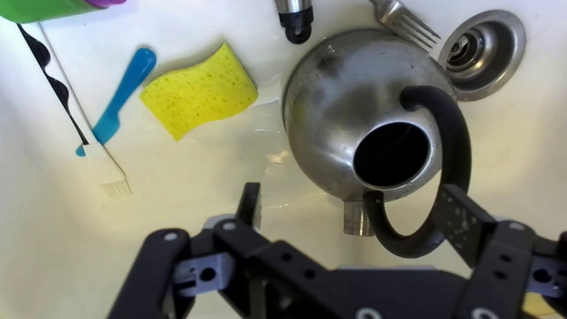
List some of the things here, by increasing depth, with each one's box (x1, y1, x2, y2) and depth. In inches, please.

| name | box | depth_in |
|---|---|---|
| metal kettle | [282, 29, 471, 257] | 11.1 |
| metal fork | [369, 0, 441, 52] | 13.5 |
| blue plastic knife | [76, 48, 157, 157] | 14.2 |
| yellow sponge | [140, 43, 258, 141] | 14.8 |
| metal sink drain | [439, 10, 526, 101] | 16.5 |
| white pastry brush | [20, 23, 131, 198] | 16.9 |

